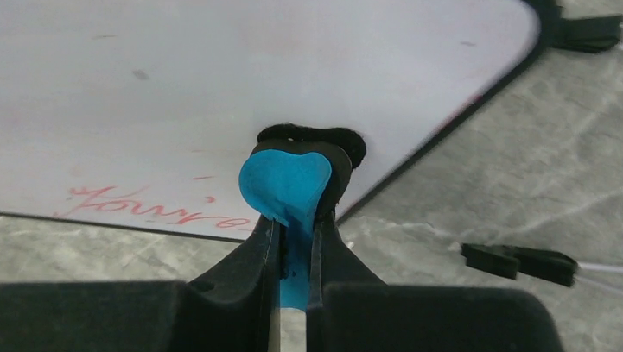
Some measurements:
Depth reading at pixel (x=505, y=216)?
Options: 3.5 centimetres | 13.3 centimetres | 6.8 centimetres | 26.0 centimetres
26.0 centimetres
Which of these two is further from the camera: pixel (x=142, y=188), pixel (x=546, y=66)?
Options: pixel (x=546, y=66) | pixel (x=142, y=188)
pixel (x=546, y=66)
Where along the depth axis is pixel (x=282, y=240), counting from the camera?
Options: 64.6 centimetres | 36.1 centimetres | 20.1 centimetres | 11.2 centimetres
11.2 centimetres
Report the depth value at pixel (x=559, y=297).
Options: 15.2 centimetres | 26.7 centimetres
26.7 centimetres
